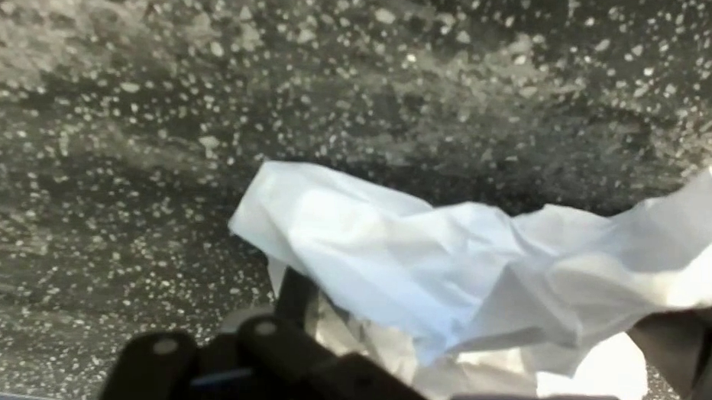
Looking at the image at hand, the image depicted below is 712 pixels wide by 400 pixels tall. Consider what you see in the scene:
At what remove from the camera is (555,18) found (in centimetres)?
12.3

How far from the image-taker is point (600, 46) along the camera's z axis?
12.7cm

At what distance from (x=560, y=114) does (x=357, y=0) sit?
59 mm

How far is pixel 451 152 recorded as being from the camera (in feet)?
0.489

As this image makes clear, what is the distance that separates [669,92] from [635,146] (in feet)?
0.054

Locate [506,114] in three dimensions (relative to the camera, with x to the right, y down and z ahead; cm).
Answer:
(3.8, -2.2, 14.0)

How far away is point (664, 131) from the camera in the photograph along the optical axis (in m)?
0.142

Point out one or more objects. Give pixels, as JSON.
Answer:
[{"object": "crumpled white paper", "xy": [521, 259]}]

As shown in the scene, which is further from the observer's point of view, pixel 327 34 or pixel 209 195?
pixel 209 195

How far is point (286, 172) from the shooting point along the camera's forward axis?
0.152m

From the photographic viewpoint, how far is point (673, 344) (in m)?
0.132

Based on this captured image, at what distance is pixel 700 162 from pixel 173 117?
0.457 feet

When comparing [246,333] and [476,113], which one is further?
[476,113]

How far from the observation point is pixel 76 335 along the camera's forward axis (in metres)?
0.210

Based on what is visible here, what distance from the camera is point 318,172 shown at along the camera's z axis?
152 millimetres

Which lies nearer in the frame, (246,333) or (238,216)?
(246,333)

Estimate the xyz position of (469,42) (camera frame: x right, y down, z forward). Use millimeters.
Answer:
(26, -36, 128)

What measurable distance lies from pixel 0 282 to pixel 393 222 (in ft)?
0.446
